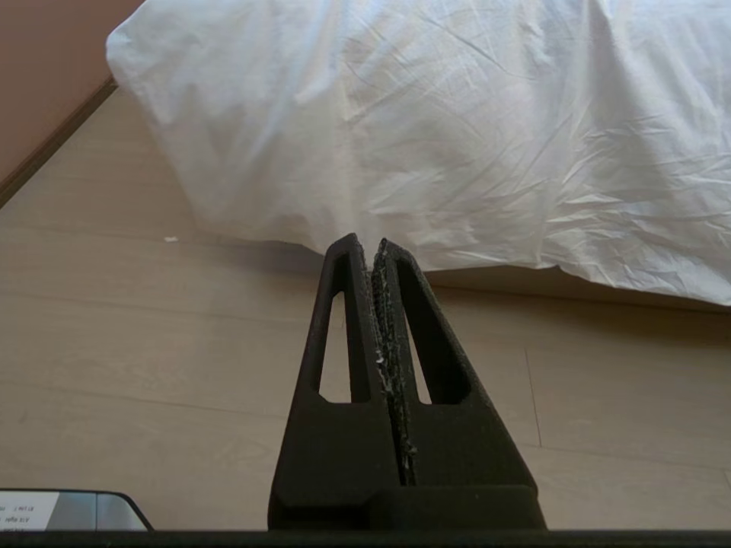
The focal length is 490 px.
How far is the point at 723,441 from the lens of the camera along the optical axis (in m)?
0.812

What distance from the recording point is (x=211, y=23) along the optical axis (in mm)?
628

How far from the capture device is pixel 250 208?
76.5 centimetres

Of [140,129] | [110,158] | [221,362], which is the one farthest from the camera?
[140,129]

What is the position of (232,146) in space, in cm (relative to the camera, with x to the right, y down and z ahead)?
(-19.2, -18.4, 69.8)

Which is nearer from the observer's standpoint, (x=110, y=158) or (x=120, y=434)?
(x=120, y=434)

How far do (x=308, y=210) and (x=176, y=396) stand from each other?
15.45 inches

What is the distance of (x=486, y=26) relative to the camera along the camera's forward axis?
604 millimetres

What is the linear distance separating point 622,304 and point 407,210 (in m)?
0.552

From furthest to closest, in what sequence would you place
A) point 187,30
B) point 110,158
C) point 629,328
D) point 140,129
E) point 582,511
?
point 140,129
point 110,158
point 629,328
point 582,511
point 187,30

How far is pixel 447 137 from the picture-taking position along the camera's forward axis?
64.9 cm

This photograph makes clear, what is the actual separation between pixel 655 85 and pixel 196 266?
85.3 cm

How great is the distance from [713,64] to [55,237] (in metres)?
1.218

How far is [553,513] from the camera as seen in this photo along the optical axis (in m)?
0.714

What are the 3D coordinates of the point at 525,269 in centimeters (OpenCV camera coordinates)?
(31.1, -0.8, 97.9)

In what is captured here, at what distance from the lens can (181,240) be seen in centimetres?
109.0

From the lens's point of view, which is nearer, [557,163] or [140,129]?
[557,163]

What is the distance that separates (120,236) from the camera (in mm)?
1089

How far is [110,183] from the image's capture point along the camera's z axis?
4.022 ft

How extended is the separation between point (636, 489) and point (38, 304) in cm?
110.6

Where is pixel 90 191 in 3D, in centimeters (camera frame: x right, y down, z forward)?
(-69.5, -20.9, 119.6)

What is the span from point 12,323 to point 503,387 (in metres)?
0.924

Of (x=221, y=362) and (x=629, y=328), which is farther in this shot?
(x=629, y=328)
